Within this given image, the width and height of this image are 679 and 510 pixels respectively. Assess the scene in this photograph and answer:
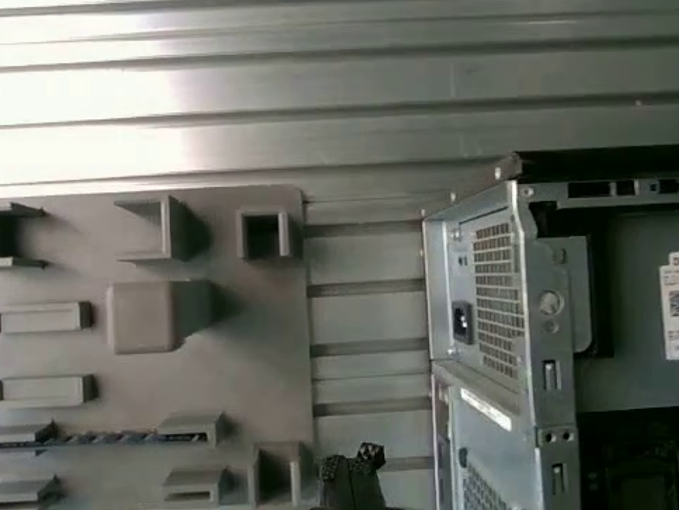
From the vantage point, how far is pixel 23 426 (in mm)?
343

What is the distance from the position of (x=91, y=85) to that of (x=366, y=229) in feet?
0.684

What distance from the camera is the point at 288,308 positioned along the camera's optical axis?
1.193 ft

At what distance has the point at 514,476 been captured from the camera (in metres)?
0.230

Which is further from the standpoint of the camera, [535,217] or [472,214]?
[472,214]

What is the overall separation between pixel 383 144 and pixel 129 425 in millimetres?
249

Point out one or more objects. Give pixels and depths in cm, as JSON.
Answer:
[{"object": "thin dark strip", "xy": [98, 439], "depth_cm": 34.0}]

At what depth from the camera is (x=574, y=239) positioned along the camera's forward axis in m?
0.210

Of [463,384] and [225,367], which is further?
[225,367]

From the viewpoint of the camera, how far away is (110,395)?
0.352m

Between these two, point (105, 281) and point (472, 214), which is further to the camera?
point (105, 281)

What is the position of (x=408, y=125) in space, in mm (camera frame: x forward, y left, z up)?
(380, -47, 87)

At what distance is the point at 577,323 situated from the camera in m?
0.210

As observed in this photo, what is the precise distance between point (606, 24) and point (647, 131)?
7.9cm

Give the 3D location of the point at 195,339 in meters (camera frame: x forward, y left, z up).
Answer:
(0.358, 0.094, -0.055)

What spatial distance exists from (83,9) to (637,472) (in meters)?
0.477

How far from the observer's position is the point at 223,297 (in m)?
0.360

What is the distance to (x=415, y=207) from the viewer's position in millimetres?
378
